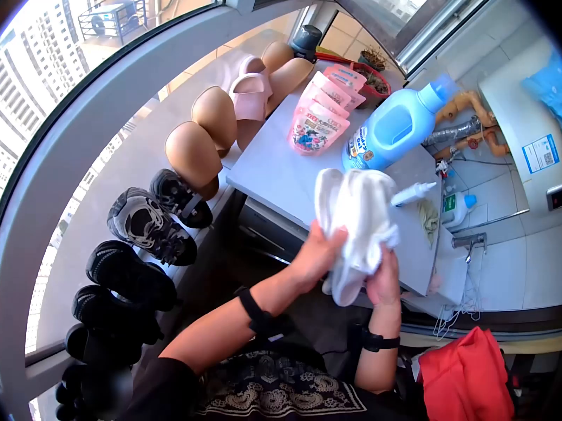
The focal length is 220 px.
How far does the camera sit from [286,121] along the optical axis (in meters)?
0.560

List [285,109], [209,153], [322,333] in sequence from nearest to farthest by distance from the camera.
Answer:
[209,153]
[285,109]
[322,333]

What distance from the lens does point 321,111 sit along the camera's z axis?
1.362 ft

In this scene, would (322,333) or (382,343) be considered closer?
(382,343)

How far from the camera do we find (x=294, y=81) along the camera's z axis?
57.8 cm

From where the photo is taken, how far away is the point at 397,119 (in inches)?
15.02

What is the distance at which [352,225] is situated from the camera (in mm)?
326

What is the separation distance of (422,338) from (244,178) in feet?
4.043

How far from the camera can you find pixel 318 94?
432 millimetres

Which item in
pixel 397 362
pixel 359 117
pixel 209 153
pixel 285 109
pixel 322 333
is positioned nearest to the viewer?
pixel 397 362

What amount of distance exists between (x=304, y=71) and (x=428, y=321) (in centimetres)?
122.8

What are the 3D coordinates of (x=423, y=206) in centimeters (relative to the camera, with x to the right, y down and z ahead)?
(49.9, -2.0, 63.2)

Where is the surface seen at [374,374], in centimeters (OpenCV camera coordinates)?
(17.3, 29.2, 27.5)

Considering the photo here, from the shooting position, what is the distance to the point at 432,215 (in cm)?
61.4

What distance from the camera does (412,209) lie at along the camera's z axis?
614mm

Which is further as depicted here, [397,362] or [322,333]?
[322,333]

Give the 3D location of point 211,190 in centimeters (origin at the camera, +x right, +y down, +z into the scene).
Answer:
(-19.8, -5.8, 59.0)

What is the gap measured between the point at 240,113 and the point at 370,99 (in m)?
0.425

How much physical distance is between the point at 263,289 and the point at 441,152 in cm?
98.2

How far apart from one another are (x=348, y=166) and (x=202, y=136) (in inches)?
14.55

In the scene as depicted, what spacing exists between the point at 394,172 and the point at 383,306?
2.912ft

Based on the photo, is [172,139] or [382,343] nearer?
[382,343]

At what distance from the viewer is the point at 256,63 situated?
1.716ft
